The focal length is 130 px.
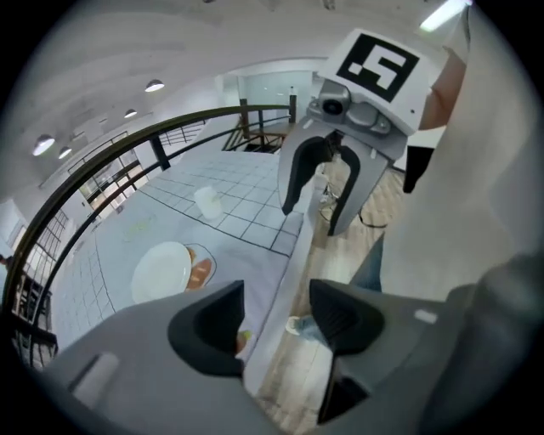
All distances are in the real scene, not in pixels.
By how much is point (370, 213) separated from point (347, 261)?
2.400 ft

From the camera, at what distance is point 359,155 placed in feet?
0.32

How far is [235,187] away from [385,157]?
38.1cm

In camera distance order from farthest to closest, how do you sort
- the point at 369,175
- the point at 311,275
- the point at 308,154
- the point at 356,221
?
the point at 356,221 > the point at 311,275 > the point at 308,154 > the point at 369,175

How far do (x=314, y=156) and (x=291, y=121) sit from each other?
3.05 meters

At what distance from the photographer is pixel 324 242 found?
108.0 cm

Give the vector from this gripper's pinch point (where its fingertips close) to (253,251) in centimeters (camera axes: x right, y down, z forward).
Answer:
(-4.8, 1.2, 12.3)

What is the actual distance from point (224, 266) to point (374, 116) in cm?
28.0

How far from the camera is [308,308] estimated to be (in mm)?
738

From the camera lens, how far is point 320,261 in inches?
37.86

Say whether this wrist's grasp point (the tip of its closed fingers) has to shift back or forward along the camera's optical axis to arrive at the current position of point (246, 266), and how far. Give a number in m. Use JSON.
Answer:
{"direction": "forward", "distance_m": 0.103}

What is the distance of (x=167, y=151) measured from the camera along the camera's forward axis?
11.901ft

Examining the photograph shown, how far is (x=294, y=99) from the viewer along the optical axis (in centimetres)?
214.9

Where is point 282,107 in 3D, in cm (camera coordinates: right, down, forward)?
(13.7, -195.5, 186.3)

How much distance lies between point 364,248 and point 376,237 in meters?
0.23

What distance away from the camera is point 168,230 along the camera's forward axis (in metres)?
0.27

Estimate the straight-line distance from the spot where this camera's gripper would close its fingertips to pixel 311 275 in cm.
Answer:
90.9

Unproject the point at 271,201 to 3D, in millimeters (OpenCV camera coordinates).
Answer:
(-9, -41, 334)

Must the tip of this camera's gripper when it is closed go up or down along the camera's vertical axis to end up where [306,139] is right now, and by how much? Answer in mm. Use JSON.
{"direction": "up", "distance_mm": 134}

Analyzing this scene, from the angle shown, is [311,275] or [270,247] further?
[311,275]

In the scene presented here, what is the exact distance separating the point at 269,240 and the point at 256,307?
123mm

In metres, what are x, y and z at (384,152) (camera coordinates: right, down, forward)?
(0.096, -0.057, 0.085)

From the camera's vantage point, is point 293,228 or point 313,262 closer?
point 293,228

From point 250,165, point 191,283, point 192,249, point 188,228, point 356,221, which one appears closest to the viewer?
point 191,283

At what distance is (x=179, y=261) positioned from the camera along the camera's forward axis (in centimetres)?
21.0

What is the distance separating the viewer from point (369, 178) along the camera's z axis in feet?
0.32

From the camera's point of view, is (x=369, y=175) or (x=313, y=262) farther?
(x=313, y=262)
